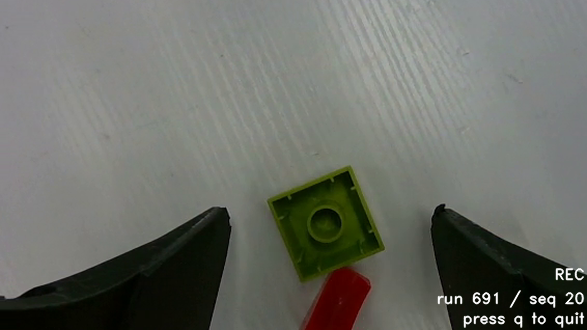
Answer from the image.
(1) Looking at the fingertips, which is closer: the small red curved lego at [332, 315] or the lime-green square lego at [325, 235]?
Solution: lime-green square lego
